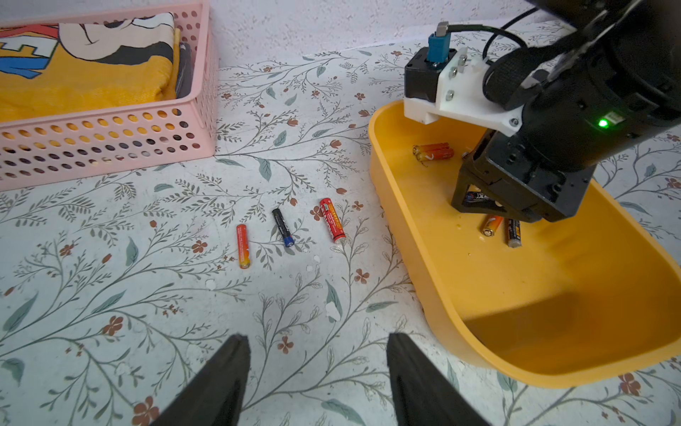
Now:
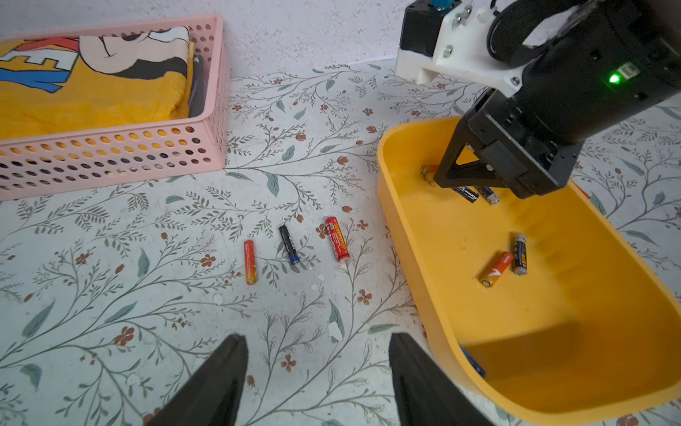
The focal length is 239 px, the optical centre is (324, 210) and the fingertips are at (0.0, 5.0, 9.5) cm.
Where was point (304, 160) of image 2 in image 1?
[297, 145]
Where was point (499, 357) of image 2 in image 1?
[500, 329]
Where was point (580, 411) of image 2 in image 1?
[582, 371]
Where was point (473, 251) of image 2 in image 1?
[467, 228]
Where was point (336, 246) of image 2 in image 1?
[331, 226]
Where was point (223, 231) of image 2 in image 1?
[215, 217]
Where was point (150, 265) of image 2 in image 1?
[138, 253]
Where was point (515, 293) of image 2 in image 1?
[511, 265]
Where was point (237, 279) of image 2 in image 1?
[230, 263]
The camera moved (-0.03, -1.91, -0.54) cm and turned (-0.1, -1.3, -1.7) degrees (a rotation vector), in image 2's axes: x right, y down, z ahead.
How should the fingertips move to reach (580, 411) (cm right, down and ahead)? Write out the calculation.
Match in image 1: (582, 371)
Lens distortion: small, but non-square pixels can throw off triangulation
Depth by eye ~ 13.6 cm
Right of the camera ~ 14.7 cm
Down from the camera ~ 10.7 cm
Offset = (right, down, depth) - fingertips = (14.7, 10.7, 13.6) - (0.0, 5.0, 9.5) = (14.7, 5.7, 4.1) cm
Between the fingers? no
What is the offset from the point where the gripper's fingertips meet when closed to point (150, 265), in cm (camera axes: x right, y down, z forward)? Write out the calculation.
Match in image 1: (138, 253)
Lens distortion: small, but non-square pixels can throw off triangulation
Depth by eye ~ 25.2 cm
Right of the camera ~ -18.4 cm
Down from the camera ~ 5.4 cm
Offset = (right, down, depth) - fingertips = (-18.4, 5.4, 25.2) - (0.0, 5.0, 9.5) = (-18.4, 0.4, 15.7) cm
Between the fingers? no
